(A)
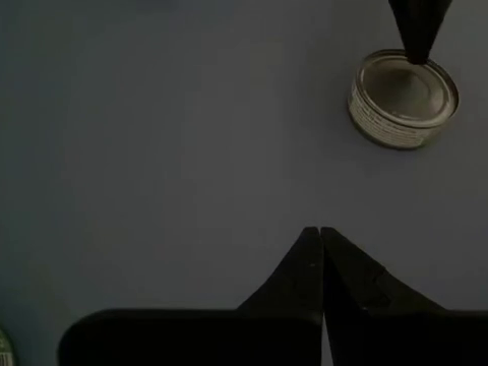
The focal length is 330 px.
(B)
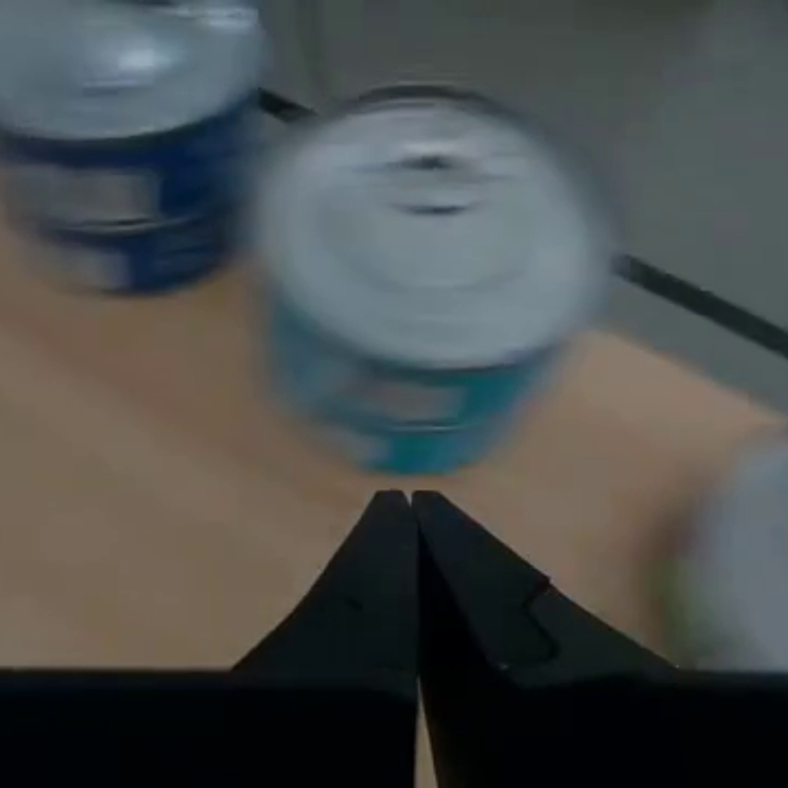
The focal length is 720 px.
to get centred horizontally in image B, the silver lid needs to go right.
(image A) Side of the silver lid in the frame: right.
